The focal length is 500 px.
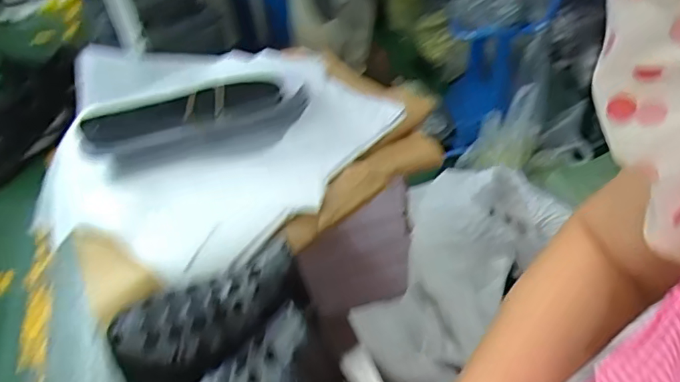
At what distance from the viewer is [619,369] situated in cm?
26.4

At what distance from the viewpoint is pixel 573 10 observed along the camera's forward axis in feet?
6.42

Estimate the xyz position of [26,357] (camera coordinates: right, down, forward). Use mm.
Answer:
(-418, 222, 671)

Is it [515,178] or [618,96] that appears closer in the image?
[618,96]

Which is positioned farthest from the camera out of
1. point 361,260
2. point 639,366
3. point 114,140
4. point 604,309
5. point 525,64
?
point 525,64

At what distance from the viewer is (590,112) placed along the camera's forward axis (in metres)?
1.64

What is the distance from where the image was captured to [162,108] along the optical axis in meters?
0.56

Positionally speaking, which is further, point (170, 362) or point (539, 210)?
point (539, 210)

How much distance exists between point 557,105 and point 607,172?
50.4 centimetres

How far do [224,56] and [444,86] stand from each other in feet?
5.20

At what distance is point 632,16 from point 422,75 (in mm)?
2062

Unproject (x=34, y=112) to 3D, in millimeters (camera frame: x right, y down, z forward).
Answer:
(-647, -165, 1065)

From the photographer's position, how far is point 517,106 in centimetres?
152.6

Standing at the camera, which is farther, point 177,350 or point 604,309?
point 177,350

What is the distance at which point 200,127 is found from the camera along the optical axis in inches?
21.11

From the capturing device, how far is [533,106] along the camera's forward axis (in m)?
1.50

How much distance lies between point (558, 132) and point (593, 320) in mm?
1482

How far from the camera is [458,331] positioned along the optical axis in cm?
99.9

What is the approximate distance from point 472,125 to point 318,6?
0.69 metres

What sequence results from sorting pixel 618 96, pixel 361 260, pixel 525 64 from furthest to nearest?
pixel 525 64 → pixel 361 260 → pixel 618 96

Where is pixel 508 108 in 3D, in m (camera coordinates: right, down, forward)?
(0.522, -0.254, 1.556)

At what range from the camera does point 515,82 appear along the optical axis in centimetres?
187.6

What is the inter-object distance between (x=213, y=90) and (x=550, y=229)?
0.91 metres
